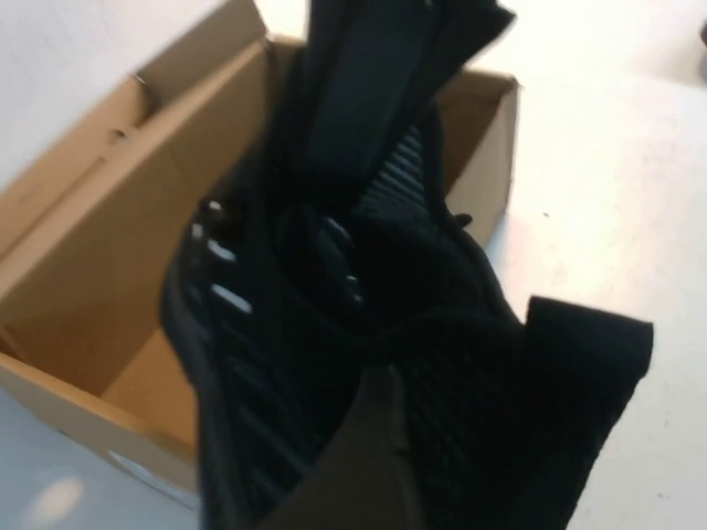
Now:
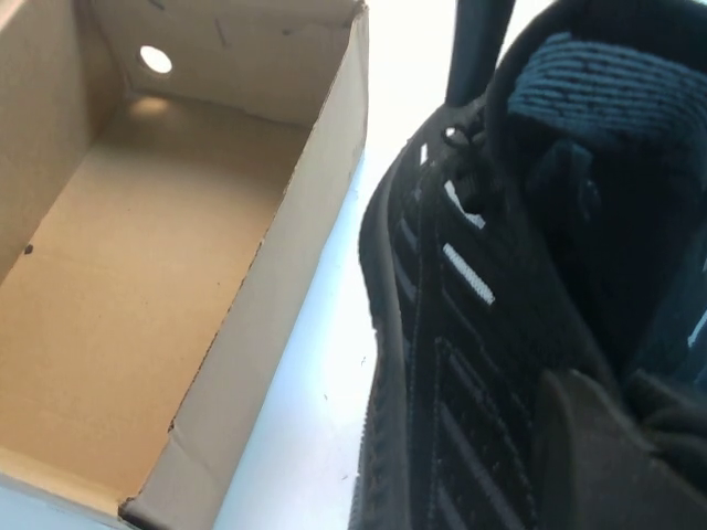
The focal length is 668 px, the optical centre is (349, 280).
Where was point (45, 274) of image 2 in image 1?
hidden
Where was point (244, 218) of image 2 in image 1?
hidden
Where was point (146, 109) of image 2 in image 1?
hidden
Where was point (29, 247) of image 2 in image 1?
hidden
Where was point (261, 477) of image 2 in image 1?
hidden
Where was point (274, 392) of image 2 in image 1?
hidden
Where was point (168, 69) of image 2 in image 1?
hidden
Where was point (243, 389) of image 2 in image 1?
hidden
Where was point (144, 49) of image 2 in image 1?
hidden
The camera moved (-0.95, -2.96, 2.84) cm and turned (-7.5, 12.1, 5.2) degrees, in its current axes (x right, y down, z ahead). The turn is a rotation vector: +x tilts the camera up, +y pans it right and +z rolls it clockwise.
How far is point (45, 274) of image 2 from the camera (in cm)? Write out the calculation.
In image 1: hidden, so can't triangulate
Depth by eye ≈ 46.4 cm
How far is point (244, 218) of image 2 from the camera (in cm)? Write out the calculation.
In image 1: hidden, so can't triangulate
Depth by eye ≈ 48.2 cm
